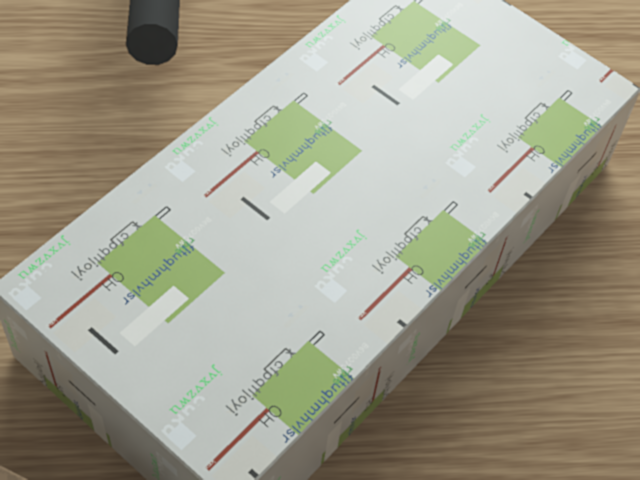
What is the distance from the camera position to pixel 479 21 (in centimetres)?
52.3

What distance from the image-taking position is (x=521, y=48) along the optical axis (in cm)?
51.5

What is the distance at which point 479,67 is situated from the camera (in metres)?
0.508

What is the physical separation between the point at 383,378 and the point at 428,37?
6.17 inches

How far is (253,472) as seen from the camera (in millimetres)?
402

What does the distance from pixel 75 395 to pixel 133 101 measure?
0.167 meters

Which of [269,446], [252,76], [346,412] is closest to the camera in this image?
[269,446]

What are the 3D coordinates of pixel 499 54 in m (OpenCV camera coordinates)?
(0.079, -0.081, 0.513)

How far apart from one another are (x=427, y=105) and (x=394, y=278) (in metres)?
0.088

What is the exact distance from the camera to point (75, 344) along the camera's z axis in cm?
42.4

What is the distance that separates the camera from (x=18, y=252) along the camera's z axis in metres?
0.510

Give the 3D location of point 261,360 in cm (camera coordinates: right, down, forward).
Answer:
(-2.1, 4.4, 42.5)

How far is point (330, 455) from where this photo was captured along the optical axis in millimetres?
467

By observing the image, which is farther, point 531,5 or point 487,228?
point 531,5

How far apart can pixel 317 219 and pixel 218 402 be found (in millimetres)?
87

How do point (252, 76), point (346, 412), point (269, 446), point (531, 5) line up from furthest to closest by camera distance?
point (531, 5) → point (252, 76) → point (346, 412) → point (269, 446)

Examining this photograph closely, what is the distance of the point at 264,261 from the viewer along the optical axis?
448 millimetres

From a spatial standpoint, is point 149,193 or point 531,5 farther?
point 531,5

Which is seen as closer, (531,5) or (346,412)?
(346,412)

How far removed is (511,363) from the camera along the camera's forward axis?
0.494 meters

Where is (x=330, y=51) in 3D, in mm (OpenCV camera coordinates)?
(5, -82, 508)

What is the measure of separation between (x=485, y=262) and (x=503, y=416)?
0.211 ft
